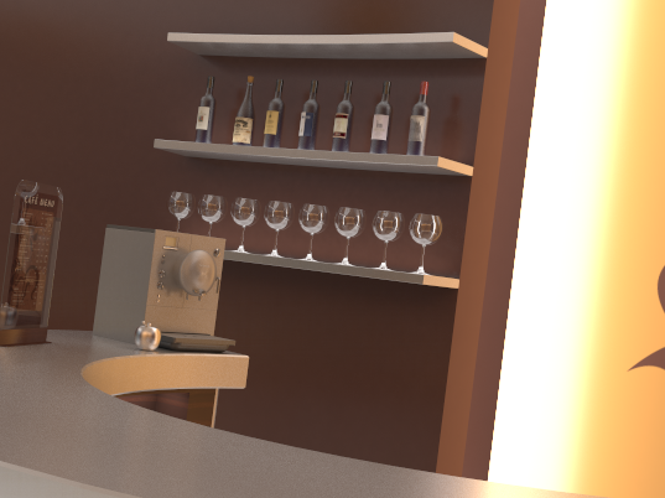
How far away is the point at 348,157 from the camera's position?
13.5 ft

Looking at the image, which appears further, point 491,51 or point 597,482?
point 597,482

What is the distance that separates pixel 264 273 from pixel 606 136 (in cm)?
154

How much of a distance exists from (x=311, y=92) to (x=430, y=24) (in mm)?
537

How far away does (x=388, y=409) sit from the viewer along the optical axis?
13.8 ft

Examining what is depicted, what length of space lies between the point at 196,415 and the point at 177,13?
223cm

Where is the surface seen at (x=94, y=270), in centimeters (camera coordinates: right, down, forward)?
(-106, 10, 491)

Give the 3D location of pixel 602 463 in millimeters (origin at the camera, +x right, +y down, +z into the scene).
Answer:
(1097, 873, 4448)

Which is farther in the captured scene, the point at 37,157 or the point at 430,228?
the point at 37,157

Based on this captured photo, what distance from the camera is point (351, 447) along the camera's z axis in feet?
14.1

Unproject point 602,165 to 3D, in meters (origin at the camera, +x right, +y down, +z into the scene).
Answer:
(1.13, -0.35, 4.60)

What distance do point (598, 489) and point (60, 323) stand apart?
8.03 ft

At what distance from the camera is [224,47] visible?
4.55 m

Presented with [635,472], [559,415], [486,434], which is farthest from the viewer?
[486,434]

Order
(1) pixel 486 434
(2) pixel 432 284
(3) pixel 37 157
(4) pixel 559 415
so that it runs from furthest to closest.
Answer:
(1) pixel 486 434 → (3) pixel 37 157 → (4) pixel 559 415 → (2) pixel 432 284

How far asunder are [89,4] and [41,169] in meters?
0.78

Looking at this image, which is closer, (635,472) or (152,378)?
(152,378)

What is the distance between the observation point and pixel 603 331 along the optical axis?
4508mm

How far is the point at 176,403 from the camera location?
3231 mm

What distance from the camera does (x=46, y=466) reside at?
1.37m

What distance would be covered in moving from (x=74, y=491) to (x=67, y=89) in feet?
12.9

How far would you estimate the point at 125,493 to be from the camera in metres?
1.27

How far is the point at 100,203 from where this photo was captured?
4.92 meters
